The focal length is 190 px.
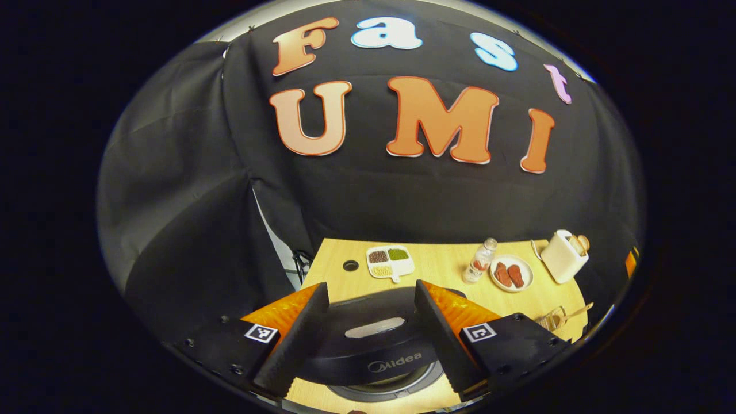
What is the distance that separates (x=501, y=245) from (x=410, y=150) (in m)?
0.64

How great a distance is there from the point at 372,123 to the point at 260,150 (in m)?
0.51

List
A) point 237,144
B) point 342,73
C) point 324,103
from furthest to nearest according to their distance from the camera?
1. point 237,144
2. point 324,103
3. point 342,73

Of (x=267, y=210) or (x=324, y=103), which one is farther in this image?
(x=267, y=210)

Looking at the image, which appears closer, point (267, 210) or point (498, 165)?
point (498, 165)

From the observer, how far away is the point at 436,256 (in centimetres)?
66.3

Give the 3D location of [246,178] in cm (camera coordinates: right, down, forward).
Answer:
(-56.4, -16.5, 70.9)

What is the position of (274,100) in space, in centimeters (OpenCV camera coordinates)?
(-36.1, -47.8, 51.9)

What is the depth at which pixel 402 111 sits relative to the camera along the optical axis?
482mm

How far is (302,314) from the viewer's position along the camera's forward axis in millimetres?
93

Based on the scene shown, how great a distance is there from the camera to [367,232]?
0.80m

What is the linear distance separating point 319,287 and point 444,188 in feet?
1.93

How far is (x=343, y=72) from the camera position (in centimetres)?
42.9

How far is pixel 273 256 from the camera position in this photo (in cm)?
95.7

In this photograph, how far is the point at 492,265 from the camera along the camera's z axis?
0.56 metres

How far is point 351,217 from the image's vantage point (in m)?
0.77

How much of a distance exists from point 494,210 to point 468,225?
5.30 inches

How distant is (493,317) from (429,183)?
1.916 ft

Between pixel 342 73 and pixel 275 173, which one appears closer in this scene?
pixel 342 73

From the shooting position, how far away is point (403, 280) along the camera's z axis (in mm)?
565

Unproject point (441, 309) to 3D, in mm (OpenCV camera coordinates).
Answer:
(48, 75, 97)

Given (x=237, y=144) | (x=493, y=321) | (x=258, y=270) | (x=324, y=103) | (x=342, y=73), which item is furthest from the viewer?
(x=258, y=270)

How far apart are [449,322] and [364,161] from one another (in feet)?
1.96
